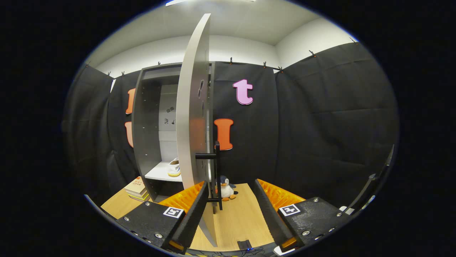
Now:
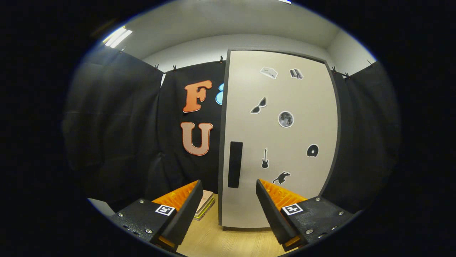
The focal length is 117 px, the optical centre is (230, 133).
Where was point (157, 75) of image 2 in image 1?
[109, 82]
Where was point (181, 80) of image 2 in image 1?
[126, 85]
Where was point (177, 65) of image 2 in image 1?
[125, 70]
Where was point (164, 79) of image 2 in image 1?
[114, 85]
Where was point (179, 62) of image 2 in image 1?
[128, 66]
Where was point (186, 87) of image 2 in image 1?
[129, 92]
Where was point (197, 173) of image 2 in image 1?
hidden
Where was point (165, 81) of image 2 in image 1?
[114, 86]
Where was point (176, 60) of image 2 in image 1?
[126, 63]
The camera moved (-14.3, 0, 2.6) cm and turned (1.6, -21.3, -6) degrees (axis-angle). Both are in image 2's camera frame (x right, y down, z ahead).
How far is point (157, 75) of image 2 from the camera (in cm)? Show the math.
In image 1: (109, 82)
Lens distortion: too large to triangulate
Depth by eye ≈ 98.8 cm
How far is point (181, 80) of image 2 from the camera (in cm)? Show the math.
In image 1: (126, 85)
Lens distortion: too large to triangulate
Depth by eye ≈ 102.9 cm
